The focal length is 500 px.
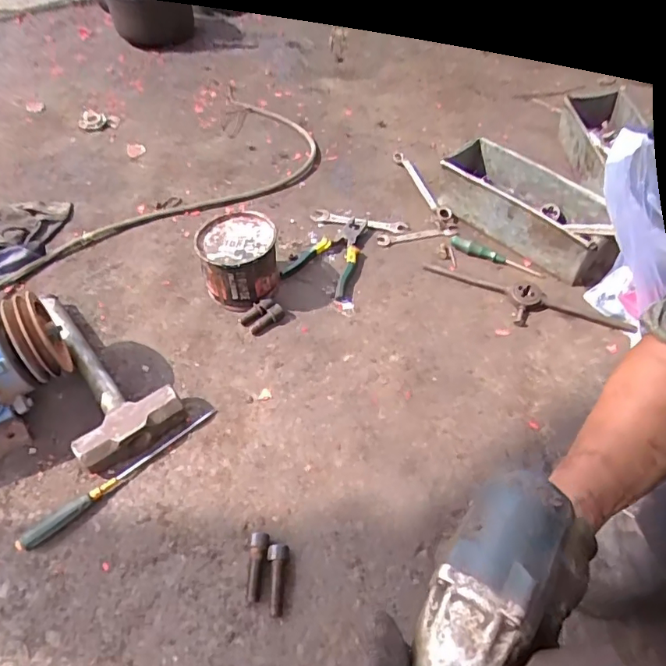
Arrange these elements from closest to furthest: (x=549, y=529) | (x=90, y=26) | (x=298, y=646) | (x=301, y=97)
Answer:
(x=549, y=529)
(x=298, y=646)
(x=301, y=97)
(x=90, y=26)

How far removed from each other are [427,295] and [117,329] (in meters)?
0.489

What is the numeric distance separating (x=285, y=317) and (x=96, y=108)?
31.22 inches

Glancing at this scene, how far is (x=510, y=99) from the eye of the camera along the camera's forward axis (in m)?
1.061

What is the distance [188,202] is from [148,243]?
0.118m

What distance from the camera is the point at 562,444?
0.655m

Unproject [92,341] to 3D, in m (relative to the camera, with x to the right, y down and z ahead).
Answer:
(-0.364, 0.012, 0.761)

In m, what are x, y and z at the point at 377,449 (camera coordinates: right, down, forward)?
(0.058, 0.150, 0.649)

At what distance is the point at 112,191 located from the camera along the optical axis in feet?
3.192

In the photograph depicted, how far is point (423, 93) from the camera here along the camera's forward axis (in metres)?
1.089

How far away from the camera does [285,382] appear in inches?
28.06

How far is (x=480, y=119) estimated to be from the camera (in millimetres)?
1050

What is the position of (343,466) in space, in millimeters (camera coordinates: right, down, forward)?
(13, 168, 632)

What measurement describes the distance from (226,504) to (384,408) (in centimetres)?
23.5

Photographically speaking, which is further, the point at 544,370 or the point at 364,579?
the point at 544,370

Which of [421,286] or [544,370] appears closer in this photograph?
[544,370]

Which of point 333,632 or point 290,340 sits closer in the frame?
point 333,632

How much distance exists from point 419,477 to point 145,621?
34.5 centimetres

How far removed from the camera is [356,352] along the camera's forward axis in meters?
0.738

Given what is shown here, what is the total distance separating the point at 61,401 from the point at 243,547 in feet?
1.123

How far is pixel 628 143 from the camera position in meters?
0.557

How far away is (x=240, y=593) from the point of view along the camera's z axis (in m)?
0.553

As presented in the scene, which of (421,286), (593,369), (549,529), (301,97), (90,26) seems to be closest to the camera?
(549,529)
